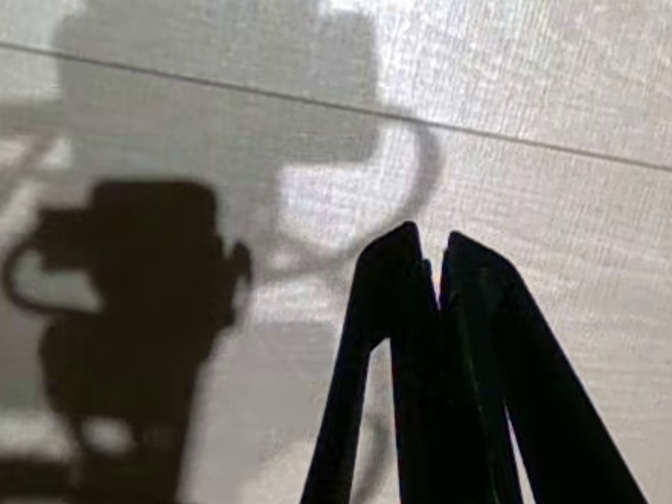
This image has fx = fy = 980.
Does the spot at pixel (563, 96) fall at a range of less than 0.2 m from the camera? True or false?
False
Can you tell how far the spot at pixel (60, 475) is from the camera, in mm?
Roughly 446 mm.
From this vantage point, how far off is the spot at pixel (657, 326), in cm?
Around 45.1 cm.
